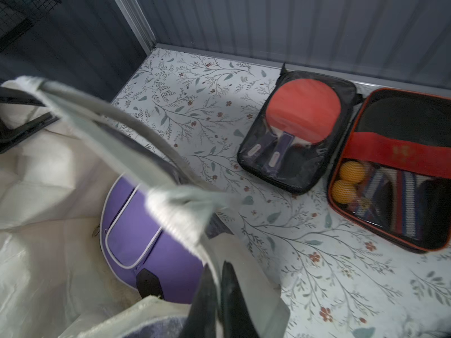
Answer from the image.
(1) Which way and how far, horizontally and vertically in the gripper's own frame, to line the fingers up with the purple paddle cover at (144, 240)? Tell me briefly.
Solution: You'd move 105 millimeters left and 107 millimeters down.
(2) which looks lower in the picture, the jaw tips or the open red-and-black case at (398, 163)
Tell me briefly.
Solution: The jaw tips are lower in the picture.
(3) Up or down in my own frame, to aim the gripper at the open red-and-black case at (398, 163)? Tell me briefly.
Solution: It's down.
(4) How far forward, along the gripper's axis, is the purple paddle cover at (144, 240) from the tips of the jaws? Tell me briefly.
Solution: 121 millimeters or so.
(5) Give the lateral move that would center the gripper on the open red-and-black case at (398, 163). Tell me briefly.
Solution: Something like 298 millimeters right.
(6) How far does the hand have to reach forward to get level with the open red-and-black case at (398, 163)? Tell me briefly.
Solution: Approximately 231 millimeters.
